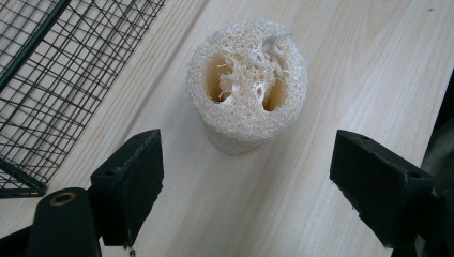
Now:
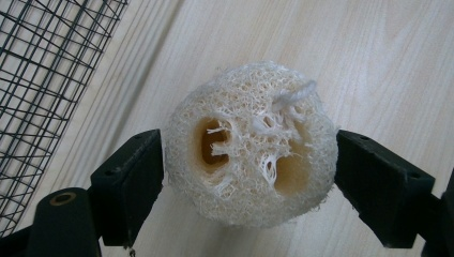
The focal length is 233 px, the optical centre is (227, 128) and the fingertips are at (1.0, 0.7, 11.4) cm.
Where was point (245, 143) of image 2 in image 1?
[243, 71]
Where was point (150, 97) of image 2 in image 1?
[174, 75]
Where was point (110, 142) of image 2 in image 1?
[138, 109]
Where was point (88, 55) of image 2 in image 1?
[129, 41]
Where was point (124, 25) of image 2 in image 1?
[159, 21]
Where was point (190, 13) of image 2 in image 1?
[210, 13]
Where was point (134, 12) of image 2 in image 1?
[167, 12]
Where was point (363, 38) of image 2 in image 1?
[349, 35]
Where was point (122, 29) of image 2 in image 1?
[157, 24]
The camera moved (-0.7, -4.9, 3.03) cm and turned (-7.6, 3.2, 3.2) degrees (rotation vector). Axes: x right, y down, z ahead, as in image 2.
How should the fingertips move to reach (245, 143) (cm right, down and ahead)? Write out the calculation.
Same point in image 1: (243, 71)
Lens distortion: small
Without the rotation = (243, 71) rotated by (7.6, -3.2, -3.2) degrees = (226, 37)
Shift in y = 37 - 143 = -106 px
Pixels from centre = 37 - 128 = -91 px
Depth = (focal length * move down - pixels from centre * move ahead) / shift = (233 * (-4.9) - (-91) * 3.03) / (-106) = (-1141.7 - (-275.73)) / (-106) = -865.97 / (-106) = 8.2 cm
Right of the camera = (x - centre x) * depth / focal length = (245 - 227) * 8.2 / 233 = 0.6 cm
Down from the camera = (y - centre y) * depth / focal length = (143 - 128) * 8.2 / 233 = 0.5 cm
From the fingertips = (right, down, depth) - fingertips = (0.6, 0.5, 8.2) - (1.0, 0.7, 11.4) = (-0.4, -0.2, -3.2) cm
Would the fingertips close on that exact spot? maybe
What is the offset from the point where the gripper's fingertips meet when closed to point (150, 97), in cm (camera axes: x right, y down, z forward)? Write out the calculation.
Same point in image 1: (174, 75)
Lens distortion: small
Without the rotation = (174, 75) rotated by (7.6, -3.2, -3.2) degrees = (154, 44)
Shift in y = 44 - 97 = -53 px
Pixels from centre = 44 - 128 = -84 px
Depth = (focal length * move down - pixels from centre * move ahead) / shift = (233 * (-4.9) - (-84) * 3.03) / (-53) = (-1141.7 - (-254.52)) / (-53) = -887.18 / (-53) = 16.7 cm
Right of the camera = (x - centre x) * depth / focal length = (150 - 227) * 16.7 / 233 = -5.5 cm
Down from the camera = (y - centre y) * depth / focal length = (97 - 128) * 16.7 / 233 = -2.2 cm
From the fingertips = (right, down, depth) - fingertips = (-5.5, -2.2, 16.7) - (1.0, 0.7, 11.4) = (-6.5, -2.9, 5.3) cm
Would the fingertips close on that exact spot? no
